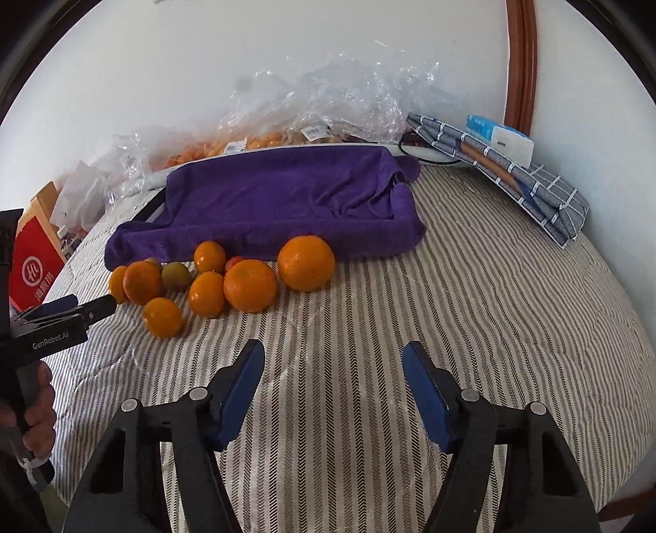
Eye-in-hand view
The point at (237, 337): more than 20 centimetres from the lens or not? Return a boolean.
false
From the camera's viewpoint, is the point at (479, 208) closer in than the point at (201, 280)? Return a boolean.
false
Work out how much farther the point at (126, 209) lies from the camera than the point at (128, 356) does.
around 19.9 centimetres
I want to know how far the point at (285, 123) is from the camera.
around 42.2 centimetres
